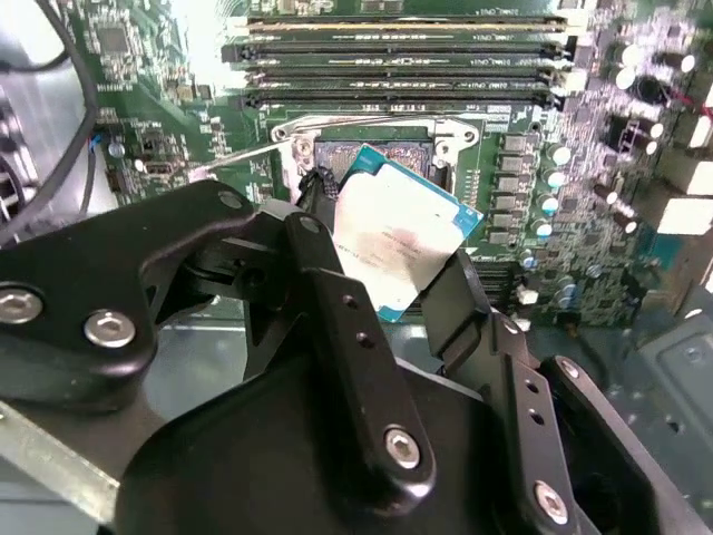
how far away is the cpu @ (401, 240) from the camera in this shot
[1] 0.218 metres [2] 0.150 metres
[2] 0.150 metres
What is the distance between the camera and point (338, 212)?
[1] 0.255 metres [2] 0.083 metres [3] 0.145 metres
[3] 0.145 metres
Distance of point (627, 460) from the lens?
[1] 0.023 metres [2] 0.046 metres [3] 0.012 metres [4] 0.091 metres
[4] 0.091 metres
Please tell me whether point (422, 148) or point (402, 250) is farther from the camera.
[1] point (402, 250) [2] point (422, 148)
[2] point (422, 148)
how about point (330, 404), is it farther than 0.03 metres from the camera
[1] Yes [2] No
[1] Yes
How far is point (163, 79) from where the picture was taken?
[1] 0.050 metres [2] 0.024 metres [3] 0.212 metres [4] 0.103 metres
[3] 0.212 metres
